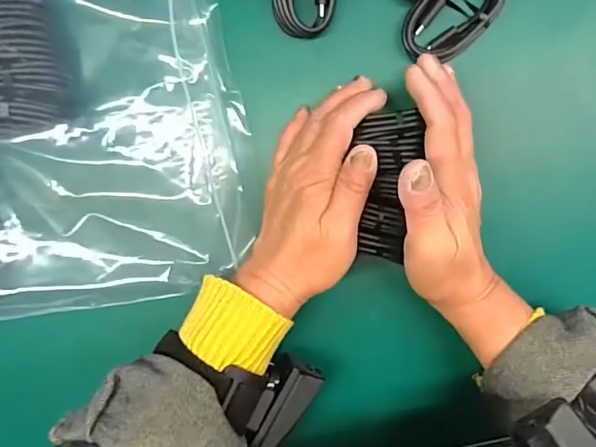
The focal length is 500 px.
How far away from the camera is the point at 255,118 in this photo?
35.1 centimetres

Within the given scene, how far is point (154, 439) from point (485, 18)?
12.03 inches

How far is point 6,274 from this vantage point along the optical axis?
1.106 ft

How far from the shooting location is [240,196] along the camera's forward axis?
1.144ft

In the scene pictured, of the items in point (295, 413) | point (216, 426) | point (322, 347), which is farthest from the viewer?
point (322, 347)

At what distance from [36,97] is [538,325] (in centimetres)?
33.3

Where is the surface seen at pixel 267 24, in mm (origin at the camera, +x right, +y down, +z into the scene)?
(-19, -133, 340)

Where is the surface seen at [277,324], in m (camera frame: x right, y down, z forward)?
(-0.010, 0.057, 0.285)

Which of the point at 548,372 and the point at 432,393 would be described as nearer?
the point at 548,372

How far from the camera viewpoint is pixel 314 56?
350 millimetres

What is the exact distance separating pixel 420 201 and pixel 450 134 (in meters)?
0.05

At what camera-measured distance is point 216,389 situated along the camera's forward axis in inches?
10.74

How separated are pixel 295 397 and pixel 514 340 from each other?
0.14 m

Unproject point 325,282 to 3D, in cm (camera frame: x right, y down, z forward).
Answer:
(1.7, 3.4, 29.0)

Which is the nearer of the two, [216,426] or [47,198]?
[216,426]

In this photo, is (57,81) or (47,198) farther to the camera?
(47,198)

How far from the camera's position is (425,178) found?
248 mm

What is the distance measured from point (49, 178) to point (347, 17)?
230 millimetres

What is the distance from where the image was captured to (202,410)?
26.3 centimetres

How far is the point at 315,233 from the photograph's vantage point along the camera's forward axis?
277 millimetres

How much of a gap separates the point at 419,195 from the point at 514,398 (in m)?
0.13

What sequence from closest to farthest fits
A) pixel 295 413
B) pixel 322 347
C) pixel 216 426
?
pixel 216 426, pixel 295 413, pixel 322 347

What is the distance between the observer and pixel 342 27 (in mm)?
341
